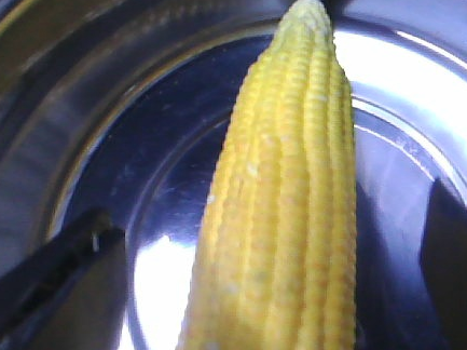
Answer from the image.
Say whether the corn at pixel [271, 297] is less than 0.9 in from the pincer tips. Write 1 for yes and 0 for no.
1
